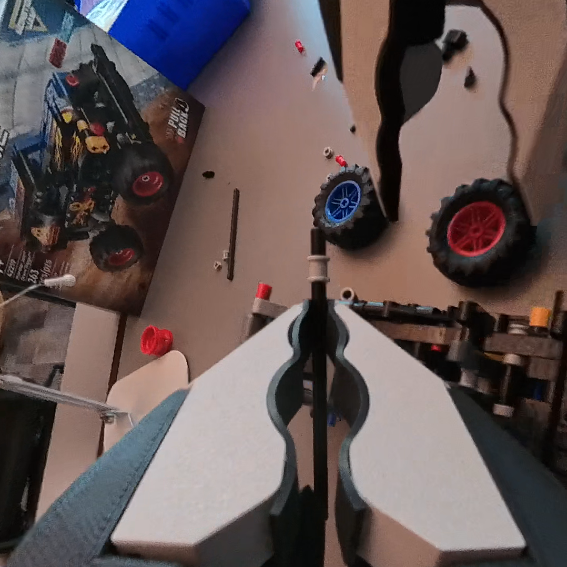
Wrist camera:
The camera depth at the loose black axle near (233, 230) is 43 cm.
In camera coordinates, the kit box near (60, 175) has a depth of 46 cm.
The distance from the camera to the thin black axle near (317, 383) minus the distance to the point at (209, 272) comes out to -31 cm.
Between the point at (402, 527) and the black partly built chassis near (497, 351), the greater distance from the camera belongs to the black partly built chassis near (497, 351).
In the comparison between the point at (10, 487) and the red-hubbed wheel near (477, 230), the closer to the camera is the red-hubbed wheel near (477, 230).
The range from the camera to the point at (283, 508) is 7 cm.
